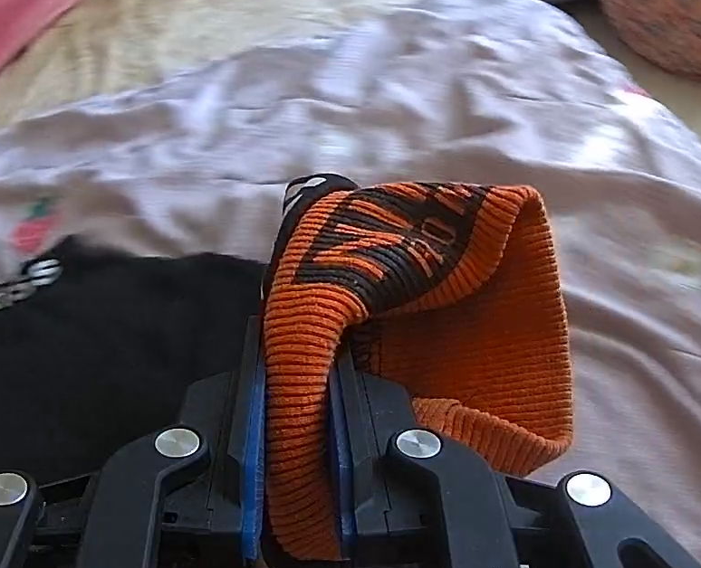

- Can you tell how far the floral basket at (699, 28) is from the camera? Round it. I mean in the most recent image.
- 97 centimeters.
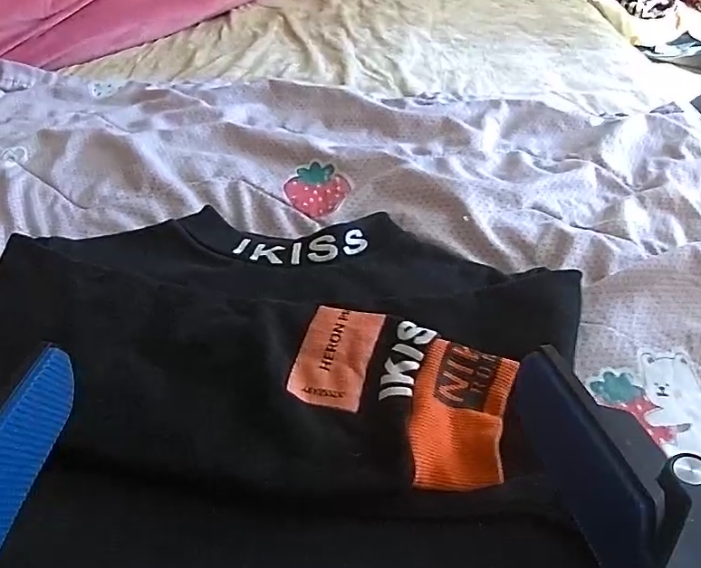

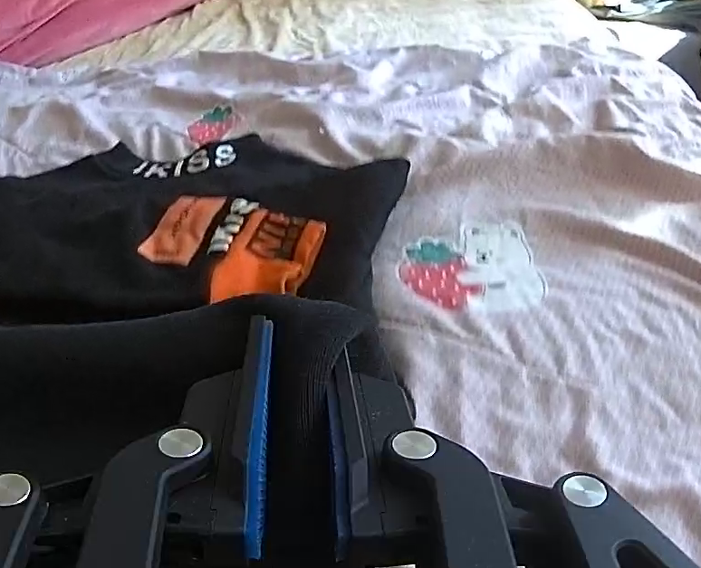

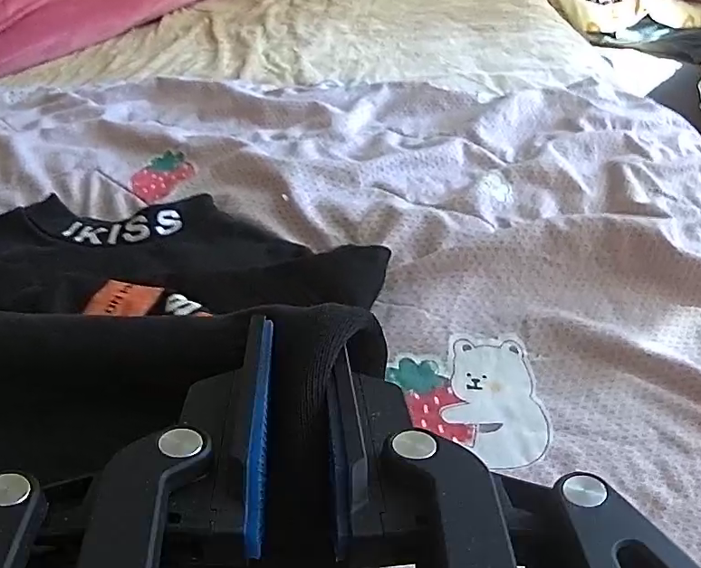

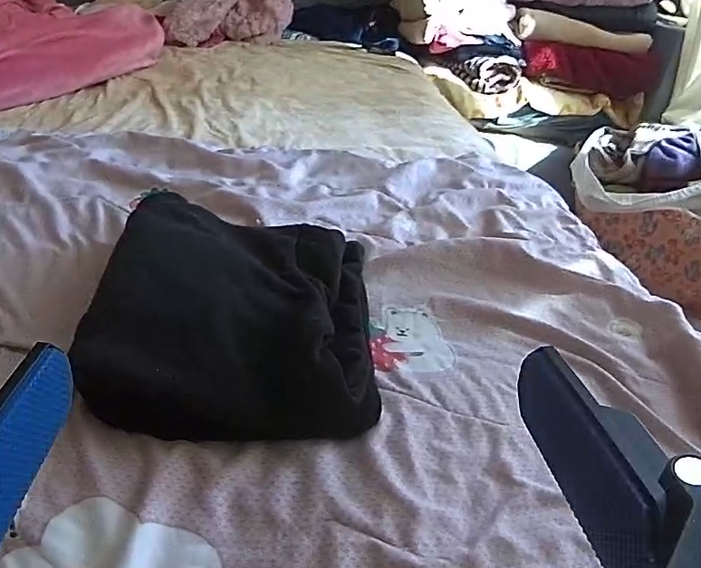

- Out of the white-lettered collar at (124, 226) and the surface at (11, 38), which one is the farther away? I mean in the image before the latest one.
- The surface at (11, 38).
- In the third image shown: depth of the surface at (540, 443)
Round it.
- 25 centimeters.
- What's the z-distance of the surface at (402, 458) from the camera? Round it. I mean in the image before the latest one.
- 8 centimeters.
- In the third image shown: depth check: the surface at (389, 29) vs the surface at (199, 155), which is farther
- The surface at (389, 29).
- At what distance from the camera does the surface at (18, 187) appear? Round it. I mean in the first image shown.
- 47 centimeters.
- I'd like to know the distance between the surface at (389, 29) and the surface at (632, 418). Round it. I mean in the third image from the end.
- 72 centimeters.
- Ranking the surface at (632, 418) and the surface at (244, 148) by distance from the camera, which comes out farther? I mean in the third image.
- The surface at (244, 148).
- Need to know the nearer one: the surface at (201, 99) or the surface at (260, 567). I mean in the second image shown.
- The surface at (260, 567).
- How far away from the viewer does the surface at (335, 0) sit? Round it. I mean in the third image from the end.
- 94 centimeters.
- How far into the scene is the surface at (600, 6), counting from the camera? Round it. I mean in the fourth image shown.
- 120 centimeters.
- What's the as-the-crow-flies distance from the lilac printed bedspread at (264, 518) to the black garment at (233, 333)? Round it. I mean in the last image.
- 12 centimeters.
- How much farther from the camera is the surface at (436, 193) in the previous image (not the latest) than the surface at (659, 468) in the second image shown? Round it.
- 35 centimeters.
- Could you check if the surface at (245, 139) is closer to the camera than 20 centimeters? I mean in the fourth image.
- Nope.
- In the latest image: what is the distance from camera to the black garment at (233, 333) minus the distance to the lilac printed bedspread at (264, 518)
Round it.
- 5 centimeters.
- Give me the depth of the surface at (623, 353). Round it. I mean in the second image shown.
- 33 centimeters.
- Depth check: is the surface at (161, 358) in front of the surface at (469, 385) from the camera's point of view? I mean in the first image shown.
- Nope.
